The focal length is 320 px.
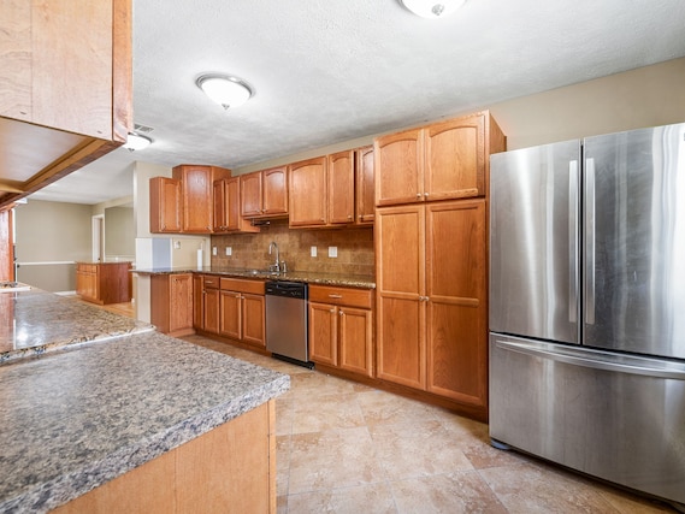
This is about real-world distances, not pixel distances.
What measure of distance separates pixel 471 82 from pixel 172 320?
4.17m

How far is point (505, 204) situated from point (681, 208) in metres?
0.74

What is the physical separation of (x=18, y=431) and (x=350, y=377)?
100 inches

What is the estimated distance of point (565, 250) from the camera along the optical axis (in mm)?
1621

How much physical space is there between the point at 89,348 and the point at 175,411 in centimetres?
55

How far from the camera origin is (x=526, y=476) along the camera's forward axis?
1.66 metres

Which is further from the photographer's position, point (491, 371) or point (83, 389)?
point (491, 371)

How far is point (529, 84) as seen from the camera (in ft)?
7.50

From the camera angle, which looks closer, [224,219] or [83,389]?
[83,389]

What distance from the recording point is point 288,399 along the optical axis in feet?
8.32

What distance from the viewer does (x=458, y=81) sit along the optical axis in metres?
2.28

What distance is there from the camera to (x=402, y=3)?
1.54m

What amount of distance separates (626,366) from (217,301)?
12.7 ft

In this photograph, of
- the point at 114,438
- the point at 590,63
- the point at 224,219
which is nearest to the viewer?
the point at 114,438

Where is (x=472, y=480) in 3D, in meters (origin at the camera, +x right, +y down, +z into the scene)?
(0.68, 1.16, 1.63)

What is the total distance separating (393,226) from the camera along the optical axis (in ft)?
8.24

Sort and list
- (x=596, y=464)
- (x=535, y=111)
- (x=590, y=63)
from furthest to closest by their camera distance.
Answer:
(x=535, y=111) > (x=590, y=63) > (x=596, y=464)

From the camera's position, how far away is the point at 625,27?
1.68 meters

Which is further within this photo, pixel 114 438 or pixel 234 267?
pixel 234 267

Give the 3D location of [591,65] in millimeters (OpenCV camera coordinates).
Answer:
(1634, -1253, 2030)

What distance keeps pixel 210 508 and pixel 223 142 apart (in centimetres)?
367

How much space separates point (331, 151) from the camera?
3.70m

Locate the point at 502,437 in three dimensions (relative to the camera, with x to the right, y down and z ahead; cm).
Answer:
(94, 106, 185)
